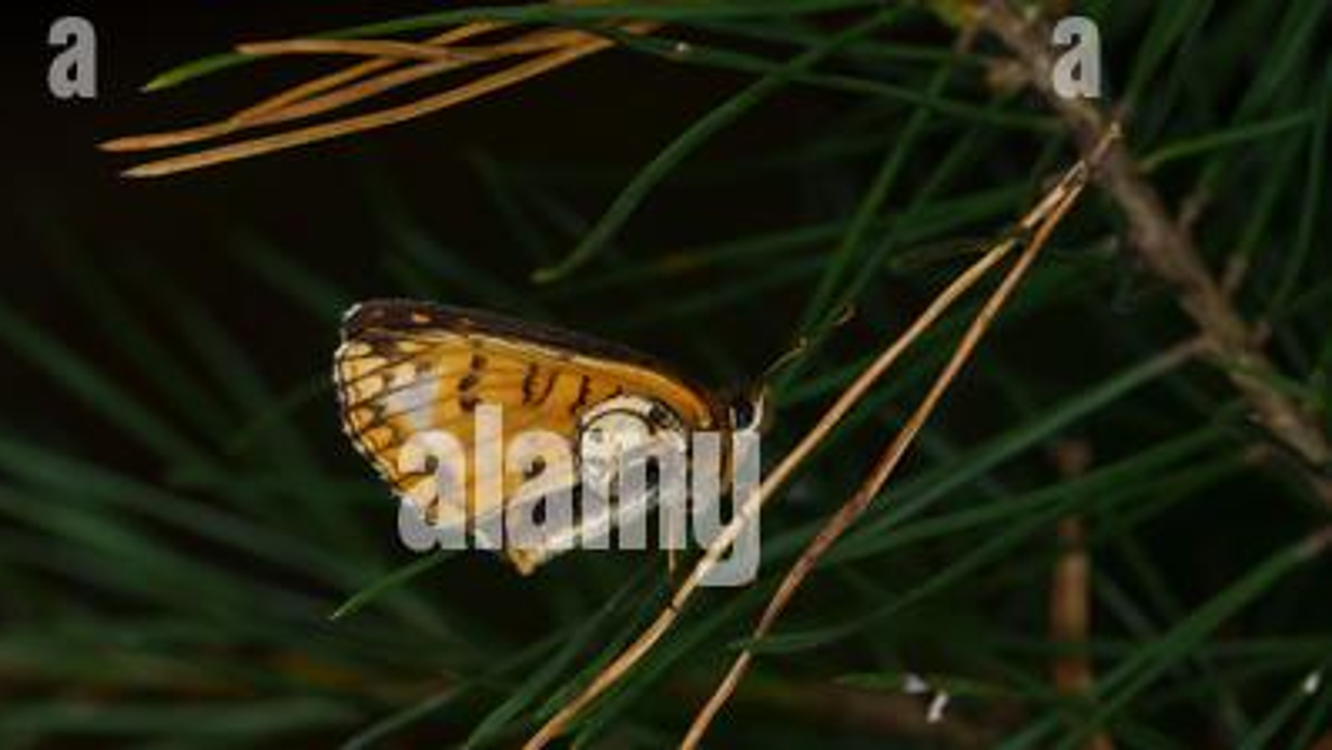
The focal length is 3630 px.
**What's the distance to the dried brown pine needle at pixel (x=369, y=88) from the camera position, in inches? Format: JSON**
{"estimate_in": 7.3}

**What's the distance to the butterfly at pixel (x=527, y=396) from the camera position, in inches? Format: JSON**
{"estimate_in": 7.5}

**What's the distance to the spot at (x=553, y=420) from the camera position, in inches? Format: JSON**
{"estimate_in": 7.5}

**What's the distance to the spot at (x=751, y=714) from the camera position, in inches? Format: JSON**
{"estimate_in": 9.6}

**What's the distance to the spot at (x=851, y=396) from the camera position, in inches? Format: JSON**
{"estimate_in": 7.1}

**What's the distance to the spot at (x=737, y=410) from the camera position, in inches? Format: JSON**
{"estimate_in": 7.2}

